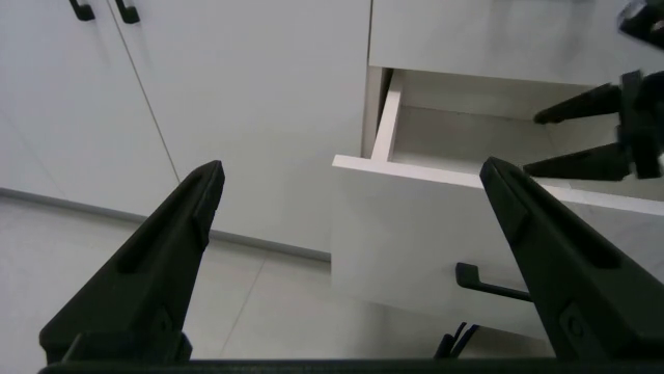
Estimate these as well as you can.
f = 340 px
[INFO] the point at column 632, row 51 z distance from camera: 38.9 cm.
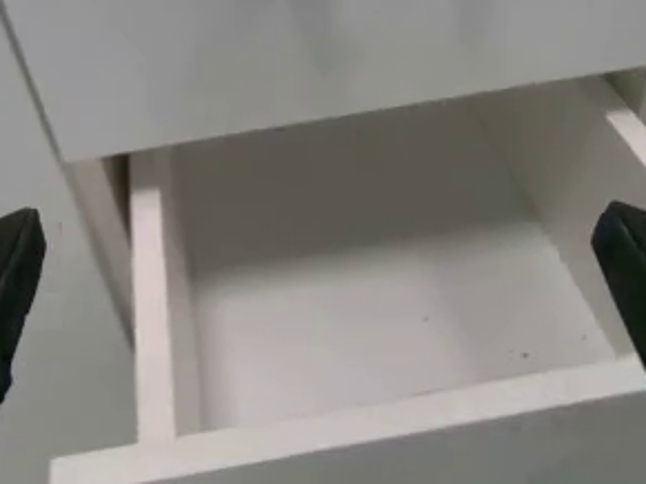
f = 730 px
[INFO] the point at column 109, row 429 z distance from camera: 58.8 cm.
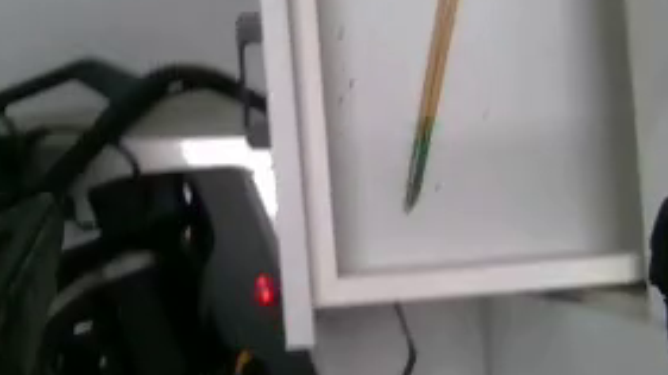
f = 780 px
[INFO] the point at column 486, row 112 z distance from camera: 65.3 cm.
